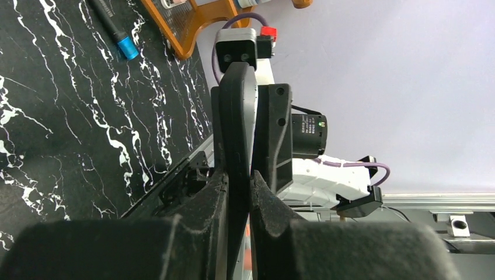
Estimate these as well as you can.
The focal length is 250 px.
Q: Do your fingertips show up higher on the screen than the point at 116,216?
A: Yes
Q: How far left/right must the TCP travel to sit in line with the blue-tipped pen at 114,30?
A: Left: 0.202 m
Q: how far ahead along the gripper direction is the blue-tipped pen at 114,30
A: Approximately 0.307 m
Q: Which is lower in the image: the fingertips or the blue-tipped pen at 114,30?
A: The fingertips
